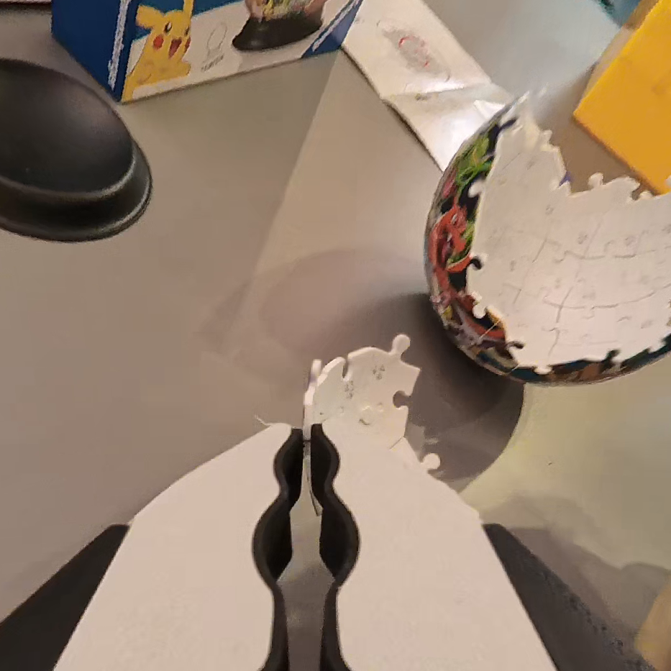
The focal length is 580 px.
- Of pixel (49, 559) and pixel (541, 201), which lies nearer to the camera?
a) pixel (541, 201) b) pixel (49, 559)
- b
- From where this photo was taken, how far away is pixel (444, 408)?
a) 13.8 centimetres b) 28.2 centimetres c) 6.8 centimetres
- b
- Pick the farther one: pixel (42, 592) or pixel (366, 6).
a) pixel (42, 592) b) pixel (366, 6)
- b
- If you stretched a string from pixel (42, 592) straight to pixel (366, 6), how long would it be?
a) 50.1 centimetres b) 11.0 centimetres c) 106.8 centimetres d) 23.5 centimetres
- a
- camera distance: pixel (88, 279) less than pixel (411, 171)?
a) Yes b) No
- a
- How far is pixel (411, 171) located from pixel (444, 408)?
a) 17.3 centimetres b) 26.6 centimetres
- a
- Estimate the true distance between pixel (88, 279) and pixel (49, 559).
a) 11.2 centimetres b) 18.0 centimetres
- a
